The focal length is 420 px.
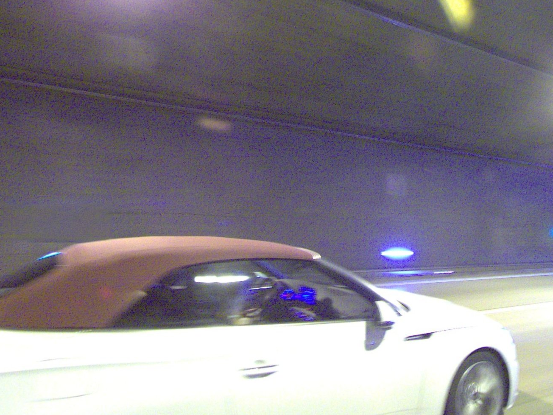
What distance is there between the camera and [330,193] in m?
12.7

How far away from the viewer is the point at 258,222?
450 inches

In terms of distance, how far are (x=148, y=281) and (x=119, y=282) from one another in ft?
0.44

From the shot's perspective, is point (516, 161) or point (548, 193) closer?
point (516, 161)

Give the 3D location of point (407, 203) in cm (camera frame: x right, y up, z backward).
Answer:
(450, 15, -1425)

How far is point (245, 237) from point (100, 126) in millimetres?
4377

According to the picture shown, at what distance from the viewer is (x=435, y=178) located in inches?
589

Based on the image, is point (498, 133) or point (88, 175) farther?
point (498, 133)

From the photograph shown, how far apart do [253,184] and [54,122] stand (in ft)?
15.9

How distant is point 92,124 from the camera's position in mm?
9568

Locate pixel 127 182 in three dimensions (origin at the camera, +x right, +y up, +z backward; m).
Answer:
(-3.48, 0.56, -9.87)

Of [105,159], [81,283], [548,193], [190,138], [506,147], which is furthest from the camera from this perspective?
[548,193]

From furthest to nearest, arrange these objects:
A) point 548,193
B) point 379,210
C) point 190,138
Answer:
1. point 548,193
2. point 379,210
3. point 190,138

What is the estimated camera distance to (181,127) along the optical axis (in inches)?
419

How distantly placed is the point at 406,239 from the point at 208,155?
7.32 metres

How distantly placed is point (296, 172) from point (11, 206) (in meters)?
7.02

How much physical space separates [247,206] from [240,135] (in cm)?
186

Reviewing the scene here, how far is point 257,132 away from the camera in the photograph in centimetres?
1167

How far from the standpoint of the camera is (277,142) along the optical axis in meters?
11.9

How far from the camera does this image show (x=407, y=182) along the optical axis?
1435 cm

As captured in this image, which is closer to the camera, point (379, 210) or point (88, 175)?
point (88, 175)

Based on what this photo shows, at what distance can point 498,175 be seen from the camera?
16.8m

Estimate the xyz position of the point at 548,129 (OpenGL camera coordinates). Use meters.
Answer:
(9.36, 2.57, -14.29)
